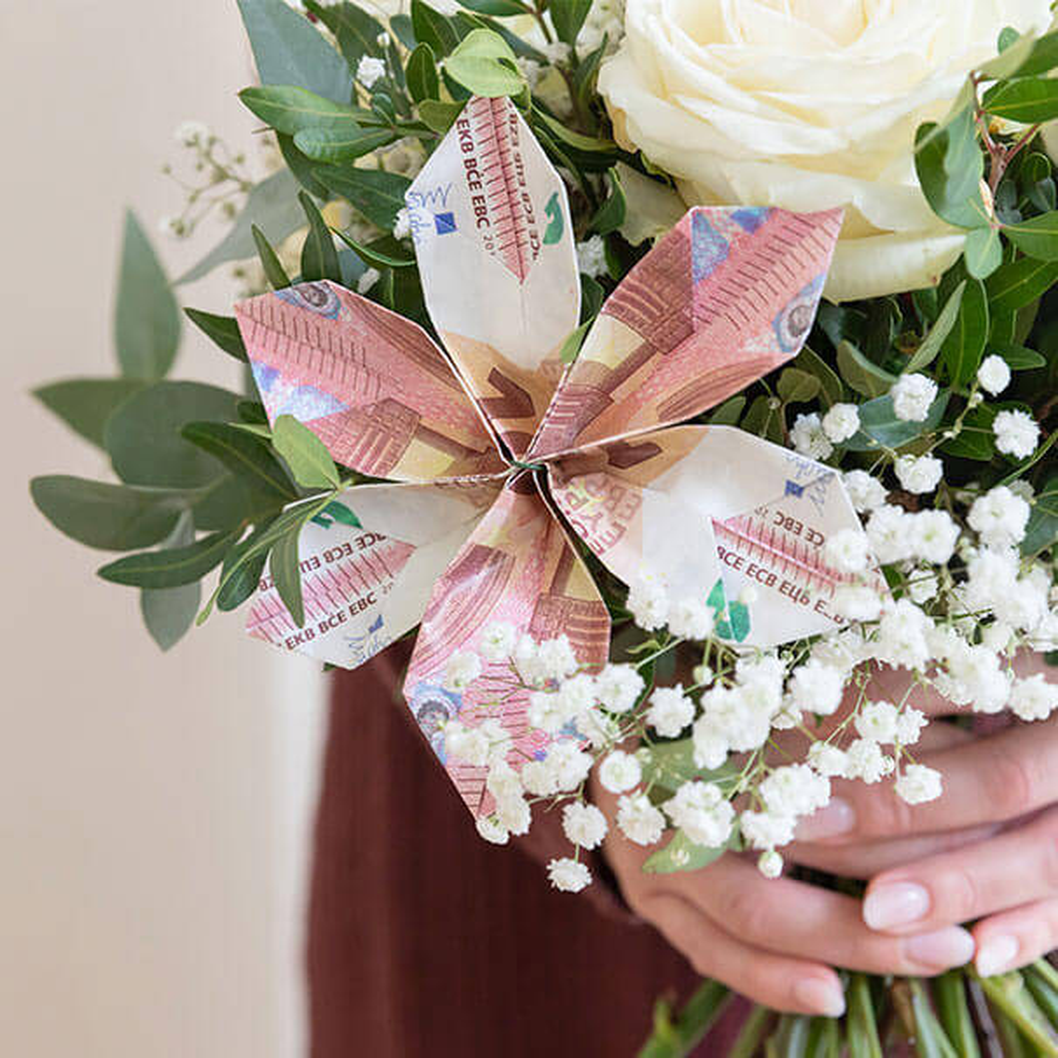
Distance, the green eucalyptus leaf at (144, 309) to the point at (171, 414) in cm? 2.8 cm
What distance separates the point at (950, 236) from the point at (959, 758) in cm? 16.3 cm
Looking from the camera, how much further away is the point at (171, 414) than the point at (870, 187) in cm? 6.8 cm
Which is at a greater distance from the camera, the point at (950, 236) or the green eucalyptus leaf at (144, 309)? the green eucalyptus leaf at (144, 309)
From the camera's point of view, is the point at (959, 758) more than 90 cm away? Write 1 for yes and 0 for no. 0
